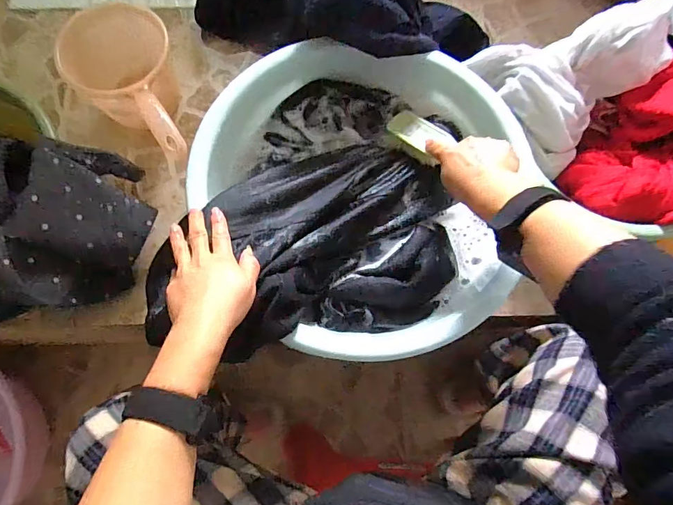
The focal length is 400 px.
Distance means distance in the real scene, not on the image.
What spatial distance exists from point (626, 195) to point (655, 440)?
448mm

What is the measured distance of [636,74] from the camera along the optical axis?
0.57 meters

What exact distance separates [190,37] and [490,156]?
0.58m

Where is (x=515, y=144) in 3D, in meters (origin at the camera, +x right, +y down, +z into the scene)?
(0.222, -0.134, 0.521)

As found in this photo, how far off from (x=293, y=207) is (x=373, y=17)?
24.2cm

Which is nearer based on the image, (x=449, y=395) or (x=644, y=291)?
(x=644, y=291)

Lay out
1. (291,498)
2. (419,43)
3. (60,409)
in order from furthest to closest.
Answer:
(60,409)
(419,43)
(291,498)

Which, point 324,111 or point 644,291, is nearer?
point 644,291

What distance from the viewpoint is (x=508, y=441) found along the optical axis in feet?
1.51

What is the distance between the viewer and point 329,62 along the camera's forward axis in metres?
0.55

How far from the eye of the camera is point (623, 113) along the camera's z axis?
0.60 meters

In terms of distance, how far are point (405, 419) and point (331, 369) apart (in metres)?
0.18

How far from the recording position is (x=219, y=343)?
0.33 meters

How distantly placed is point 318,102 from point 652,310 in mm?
457

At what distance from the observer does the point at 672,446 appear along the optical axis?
17.7cm

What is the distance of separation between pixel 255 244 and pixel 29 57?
0.62 m

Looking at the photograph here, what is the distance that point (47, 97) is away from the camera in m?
0.67

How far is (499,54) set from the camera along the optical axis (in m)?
0.57

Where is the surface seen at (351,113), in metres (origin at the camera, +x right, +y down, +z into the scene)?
(0.020, -0.192, 0.568)

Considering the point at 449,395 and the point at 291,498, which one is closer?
the point at 291,498

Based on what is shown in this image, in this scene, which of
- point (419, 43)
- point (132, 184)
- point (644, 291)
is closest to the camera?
point (644, 291)

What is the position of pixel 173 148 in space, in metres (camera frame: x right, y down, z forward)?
(-0.216, -0.137, 0.526)

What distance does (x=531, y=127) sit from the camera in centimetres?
57.7
